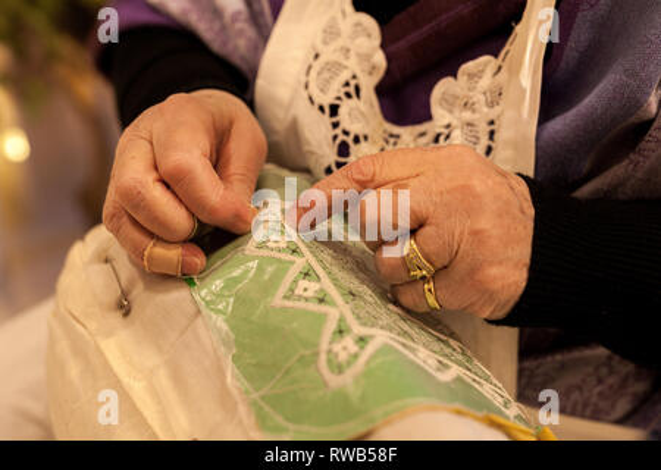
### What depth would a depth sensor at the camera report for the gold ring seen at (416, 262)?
Maybe 379 millimetres.

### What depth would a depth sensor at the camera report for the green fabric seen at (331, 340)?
Maybe 327 millimetres.

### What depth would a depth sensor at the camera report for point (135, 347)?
Maybe 378 millimetres.

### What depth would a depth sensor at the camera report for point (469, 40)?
Maybe 454 millimetres.

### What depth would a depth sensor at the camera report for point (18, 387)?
Maybe 490 millimetres.

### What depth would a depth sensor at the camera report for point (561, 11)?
Maybe 436 millimetres.

